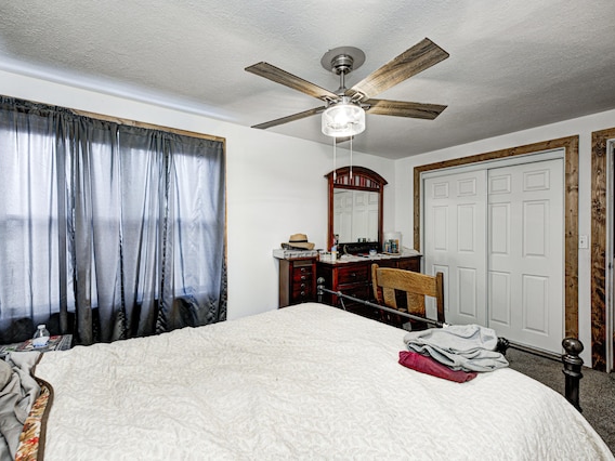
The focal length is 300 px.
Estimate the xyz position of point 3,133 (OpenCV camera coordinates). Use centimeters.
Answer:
(-209, -67, 200)

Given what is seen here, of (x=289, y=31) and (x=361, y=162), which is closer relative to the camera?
(x=289, y=31)

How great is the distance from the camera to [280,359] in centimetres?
146

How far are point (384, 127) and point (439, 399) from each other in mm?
2733

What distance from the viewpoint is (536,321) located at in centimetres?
339

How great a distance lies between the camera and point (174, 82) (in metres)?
2.25

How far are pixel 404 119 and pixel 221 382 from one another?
2.79 metres

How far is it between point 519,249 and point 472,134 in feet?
4.75

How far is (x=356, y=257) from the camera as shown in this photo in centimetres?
382

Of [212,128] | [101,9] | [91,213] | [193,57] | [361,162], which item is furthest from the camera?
[361,162]

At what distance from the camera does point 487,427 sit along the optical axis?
38.4 inches

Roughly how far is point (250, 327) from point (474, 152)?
11.5 ft

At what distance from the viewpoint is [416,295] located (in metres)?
2.09

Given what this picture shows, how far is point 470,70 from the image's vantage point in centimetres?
208

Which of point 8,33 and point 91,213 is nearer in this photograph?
point 8,33

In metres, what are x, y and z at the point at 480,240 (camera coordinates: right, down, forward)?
(2.19, 0.13, 3.83)

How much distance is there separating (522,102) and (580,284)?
190 cm

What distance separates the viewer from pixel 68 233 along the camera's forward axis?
2216mm

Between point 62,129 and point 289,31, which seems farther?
point 62,129

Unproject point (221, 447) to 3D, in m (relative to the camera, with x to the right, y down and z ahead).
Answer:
(-0.25, 0.63, 0.86)

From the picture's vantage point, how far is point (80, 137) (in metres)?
2.26

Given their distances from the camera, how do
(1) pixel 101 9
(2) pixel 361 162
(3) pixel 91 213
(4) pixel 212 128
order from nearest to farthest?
(1) pixel 101 9
(3) pixel 91 213
(4) pixel 212 128
(2) pixel 361 162

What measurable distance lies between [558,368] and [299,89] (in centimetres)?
349
